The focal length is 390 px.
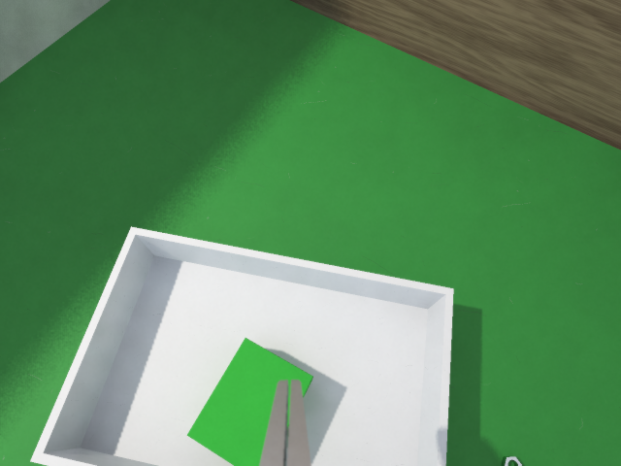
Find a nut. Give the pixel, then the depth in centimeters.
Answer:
[507,459], 24.5 centimeters

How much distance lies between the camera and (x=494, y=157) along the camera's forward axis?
1.138ft

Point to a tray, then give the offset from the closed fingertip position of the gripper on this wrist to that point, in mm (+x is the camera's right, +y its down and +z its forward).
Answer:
(281, 306), offset (-14, 2, 151)

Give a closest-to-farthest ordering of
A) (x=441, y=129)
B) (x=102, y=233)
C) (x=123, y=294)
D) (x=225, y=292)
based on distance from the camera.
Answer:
(x=123, y=294)
(x=225, y=292)
(x=102, y=233)
(x=441, y=129)

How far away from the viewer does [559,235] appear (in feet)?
1.038

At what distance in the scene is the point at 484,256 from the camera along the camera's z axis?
30.7 cm

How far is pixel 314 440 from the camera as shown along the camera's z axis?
248 mm

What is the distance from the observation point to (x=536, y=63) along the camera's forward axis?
13.38 inches

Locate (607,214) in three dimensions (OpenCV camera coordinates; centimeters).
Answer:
(24.6, -1.6, 32.6)

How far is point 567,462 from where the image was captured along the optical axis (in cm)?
24.9

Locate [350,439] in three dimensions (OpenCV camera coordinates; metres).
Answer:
(0.025, 0.130, 0.249)

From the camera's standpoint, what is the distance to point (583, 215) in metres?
0.325

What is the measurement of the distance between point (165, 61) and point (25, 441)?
0.331 meters

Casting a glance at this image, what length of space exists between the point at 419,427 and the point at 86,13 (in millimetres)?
487

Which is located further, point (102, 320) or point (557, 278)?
point (557, 278)

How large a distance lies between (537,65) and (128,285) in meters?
0.374

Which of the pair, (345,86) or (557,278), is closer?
(557,278)

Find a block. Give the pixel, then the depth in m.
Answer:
(245, 404), 0.226 m

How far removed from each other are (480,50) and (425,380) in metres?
0.291

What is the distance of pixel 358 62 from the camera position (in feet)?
1.284
